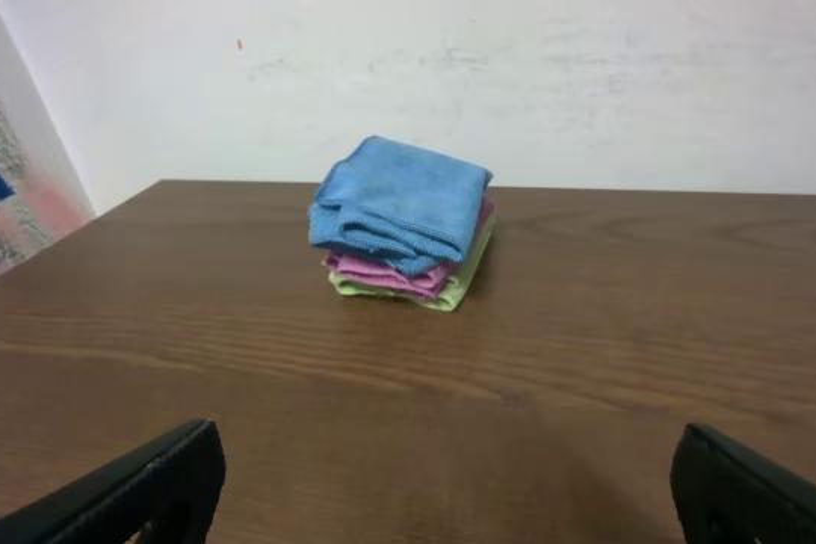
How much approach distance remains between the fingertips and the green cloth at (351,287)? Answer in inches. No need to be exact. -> 12 inches
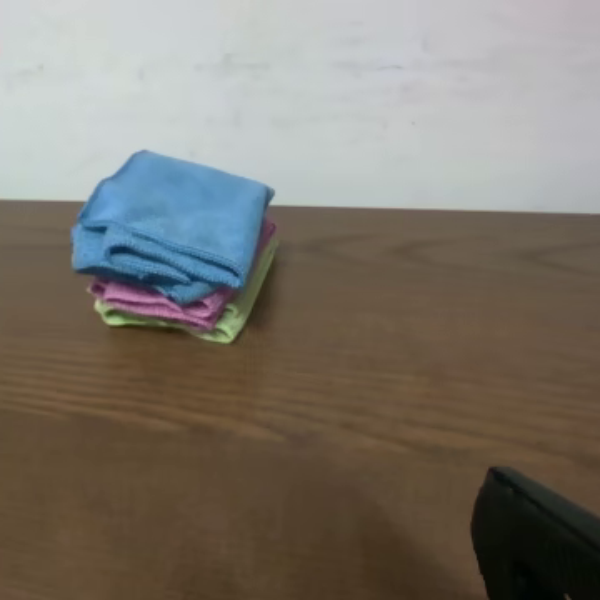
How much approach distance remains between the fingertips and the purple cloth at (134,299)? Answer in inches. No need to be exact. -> 11 inches
